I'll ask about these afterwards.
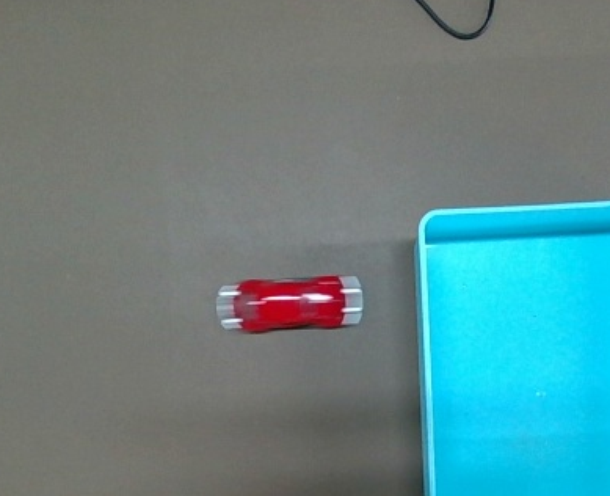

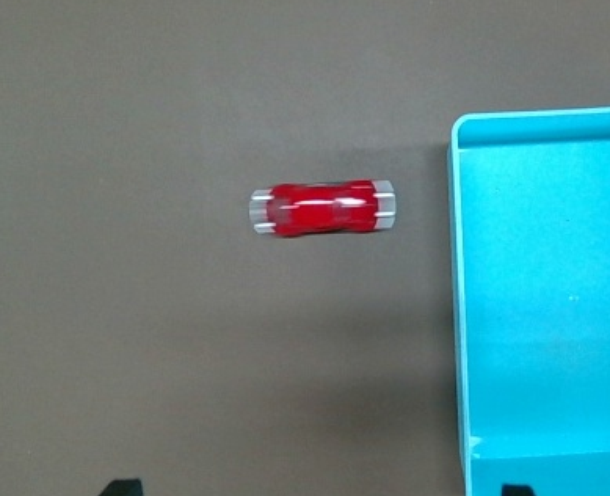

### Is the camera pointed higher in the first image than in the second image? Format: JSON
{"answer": "yes"}

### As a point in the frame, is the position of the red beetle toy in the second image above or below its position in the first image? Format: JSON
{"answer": "above"}

